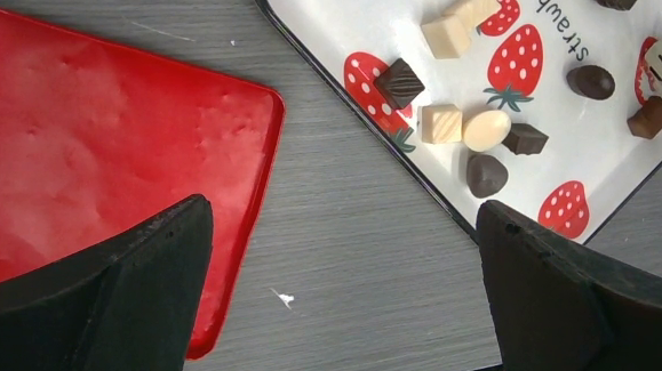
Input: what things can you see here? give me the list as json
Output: ["red tray", "white tray with printed decoration", "dark brown chocolate-like pieces", "cream-colored chocolate-like pieces", "grey wood-grain tabletop", "black gripper fingers"]
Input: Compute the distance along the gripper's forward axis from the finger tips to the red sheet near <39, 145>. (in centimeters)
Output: 10.7
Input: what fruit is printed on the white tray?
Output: red strawberries
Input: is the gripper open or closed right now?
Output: it's open
